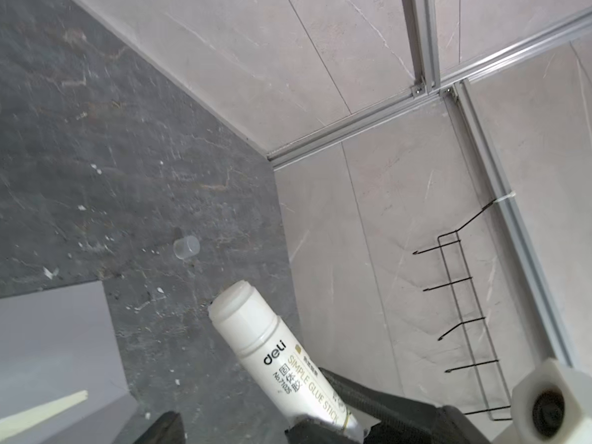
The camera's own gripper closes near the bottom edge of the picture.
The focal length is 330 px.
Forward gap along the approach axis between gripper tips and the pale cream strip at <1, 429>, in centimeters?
10.1 cm
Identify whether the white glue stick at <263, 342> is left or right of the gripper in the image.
left
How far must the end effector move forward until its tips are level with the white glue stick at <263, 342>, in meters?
0.046 m
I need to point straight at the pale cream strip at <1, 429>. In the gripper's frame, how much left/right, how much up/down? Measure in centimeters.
left: 22.5 cm / down: 13.7 cm
